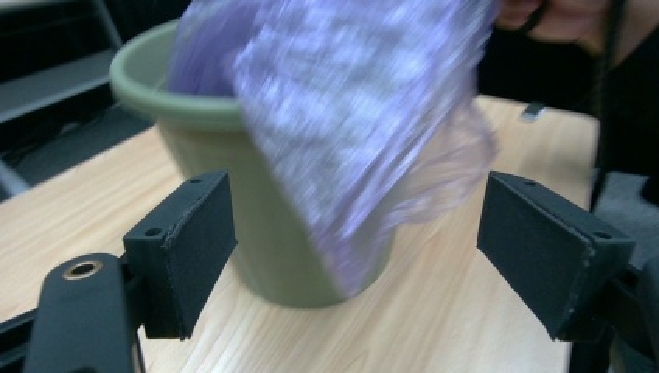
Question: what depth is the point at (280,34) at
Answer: 4.8 inches or so.

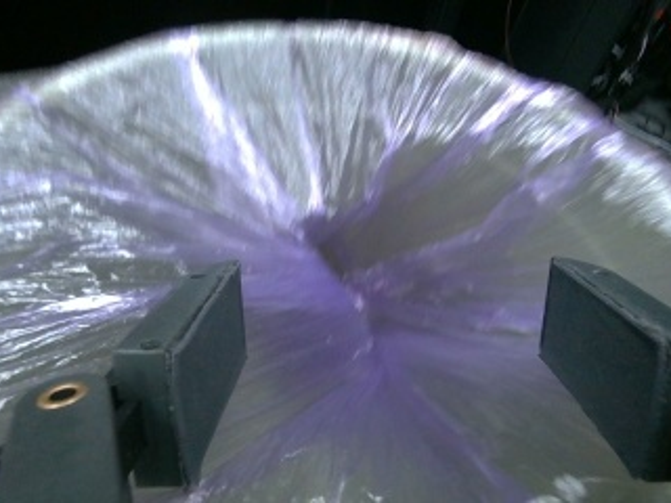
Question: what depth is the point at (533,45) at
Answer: 56.6 inches or so.

